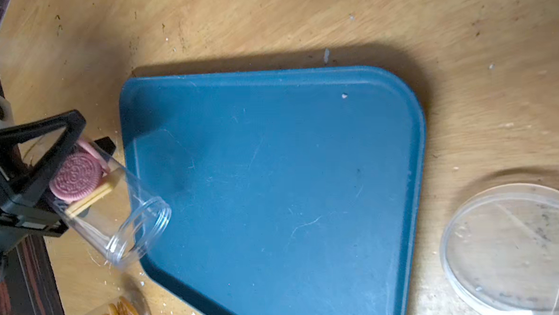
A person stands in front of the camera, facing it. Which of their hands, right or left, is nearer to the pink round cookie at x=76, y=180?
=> right
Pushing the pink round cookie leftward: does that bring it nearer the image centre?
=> no
